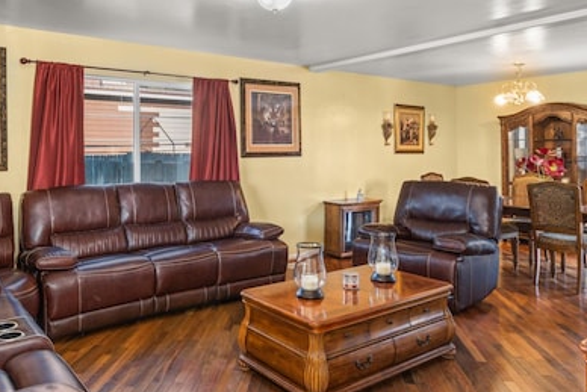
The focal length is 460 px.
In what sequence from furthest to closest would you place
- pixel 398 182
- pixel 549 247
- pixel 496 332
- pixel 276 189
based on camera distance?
pixel 398 182 > pixel 276 189 > pixel 549 247 > pixel 496 332

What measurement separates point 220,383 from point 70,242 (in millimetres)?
1784

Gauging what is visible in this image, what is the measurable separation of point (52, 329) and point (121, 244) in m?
0.91

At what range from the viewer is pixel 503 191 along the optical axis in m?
7.06

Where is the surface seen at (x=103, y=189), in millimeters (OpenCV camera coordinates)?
(-1711, -55, 3974)

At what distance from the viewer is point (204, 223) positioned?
14.7ft

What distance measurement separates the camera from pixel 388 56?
4967 millimetres

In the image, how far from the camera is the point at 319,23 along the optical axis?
375cm

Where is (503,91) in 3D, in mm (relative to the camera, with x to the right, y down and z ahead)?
(3020, -1557, 7051)

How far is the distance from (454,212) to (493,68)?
8.65 ft

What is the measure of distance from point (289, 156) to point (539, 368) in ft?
10.9

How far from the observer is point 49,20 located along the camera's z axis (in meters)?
3.39

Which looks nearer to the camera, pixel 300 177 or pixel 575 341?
pixel 575 341

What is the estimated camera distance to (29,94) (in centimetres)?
369

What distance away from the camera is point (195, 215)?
4.45 metres

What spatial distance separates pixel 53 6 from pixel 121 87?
4.26ft

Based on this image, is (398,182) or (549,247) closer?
(549,247)

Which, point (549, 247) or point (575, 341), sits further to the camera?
point (549, 247)

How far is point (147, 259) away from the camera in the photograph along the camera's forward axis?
3.67 m

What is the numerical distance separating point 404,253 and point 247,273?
140 cm

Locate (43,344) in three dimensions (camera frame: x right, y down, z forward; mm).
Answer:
(-1127, 663, 2016)

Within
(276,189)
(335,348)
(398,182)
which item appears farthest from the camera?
(398,182)

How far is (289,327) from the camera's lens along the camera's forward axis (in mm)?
2596
